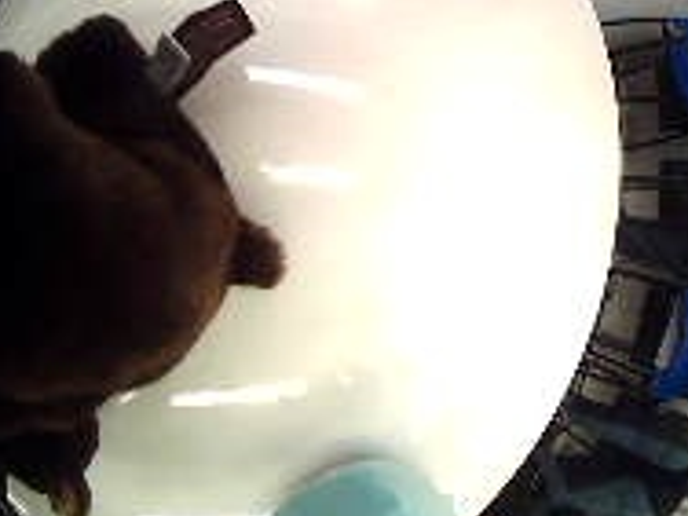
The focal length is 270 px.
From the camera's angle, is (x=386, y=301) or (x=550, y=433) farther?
(x=550, y=433)

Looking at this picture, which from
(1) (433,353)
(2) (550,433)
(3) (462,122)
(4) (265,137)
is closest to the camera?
(4) (265,137)

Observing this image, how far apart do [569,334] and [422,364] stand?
181 millimetres

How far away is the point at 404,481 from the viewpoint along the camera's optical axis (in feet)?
0.41

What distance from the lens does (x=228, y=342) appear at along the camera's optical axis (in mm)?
129

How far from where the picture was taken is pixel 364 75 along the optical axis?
12.3 centimetres

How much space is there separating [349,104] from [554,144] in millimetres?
167

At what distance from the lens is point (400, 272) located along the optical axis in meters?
0.15

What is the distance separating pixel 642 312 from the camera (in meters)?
1.30

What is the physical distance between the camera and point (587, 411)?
76.3cm

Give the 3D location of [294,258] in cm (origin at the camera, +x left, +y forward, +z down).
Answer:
(2.3, 13.1, 0.0)

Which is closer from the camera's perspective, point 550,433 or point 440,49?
point 440,49

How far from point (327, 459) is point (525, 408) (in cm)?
19.1

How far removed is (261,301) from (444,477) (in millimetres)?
214

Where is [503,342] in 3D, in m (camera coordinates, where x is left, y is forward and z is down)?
(-0.118, 0.178, 0.067)

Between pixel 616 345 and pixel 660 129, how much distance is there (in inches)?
75.26

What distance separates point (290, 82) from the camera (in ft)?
0.38

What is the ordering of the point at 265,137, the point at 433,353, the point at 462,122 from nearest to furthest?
the point at 265,137 < the point at 462,122 < the point at 433,353

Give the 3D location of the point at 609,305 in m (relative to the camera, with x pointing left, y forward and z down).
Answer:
(-2.145, 1.530, 0.432)

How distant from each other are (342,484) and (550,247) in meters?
0.22

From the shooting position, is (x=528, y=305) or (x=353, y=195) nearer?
(x=353, y=195)

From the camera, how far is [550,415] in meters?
0.23

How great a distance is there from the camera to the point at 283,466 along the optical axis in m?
0.15
